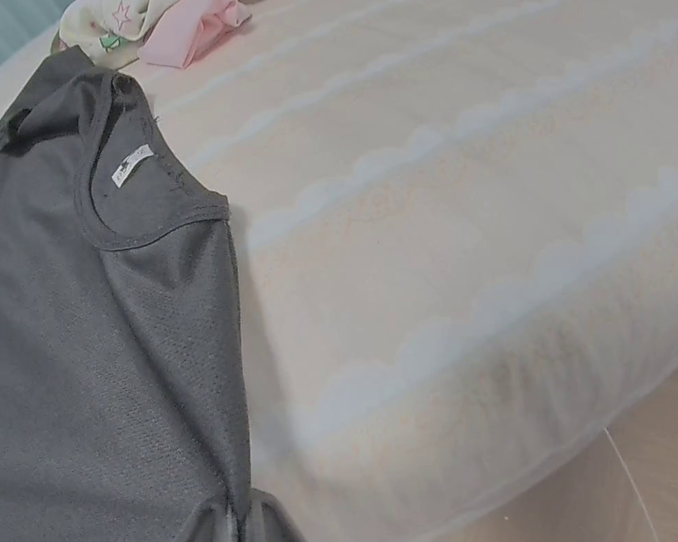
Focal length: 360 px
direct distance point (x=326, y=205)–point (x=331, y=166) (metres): 0.023
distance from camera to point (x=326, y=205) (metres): 0.152
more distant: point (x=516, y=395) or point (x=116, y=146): point (x=116, y=146)
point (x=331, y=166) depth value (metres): 0.164
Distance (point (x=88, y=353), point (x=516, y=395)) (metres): 0.165
